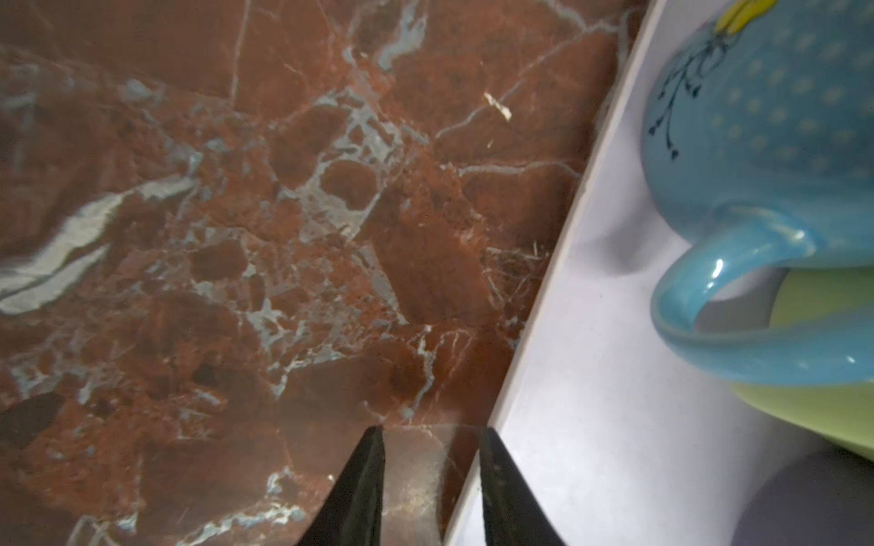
To drag the blue mug at (779,118) toward the middle of the image, which side of it do you hold, left or right? -> Left
Compared with the spot now at the image centre, does the blue mug at (779,118) slip out of the picture later or earlier when the camera turns left? -> Earlier
